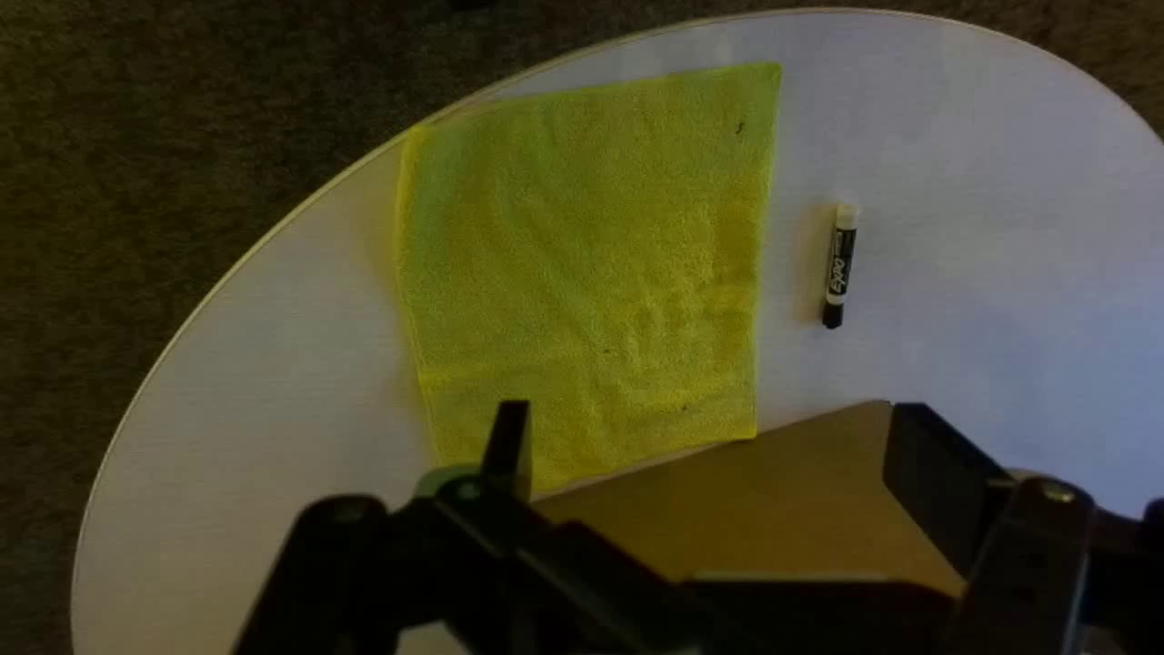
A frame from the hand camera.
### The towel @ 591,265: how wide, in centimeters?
30.7

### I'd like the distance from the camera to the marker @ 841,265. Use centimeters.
60.5

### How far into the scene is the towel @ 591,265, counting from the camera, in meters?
0.547

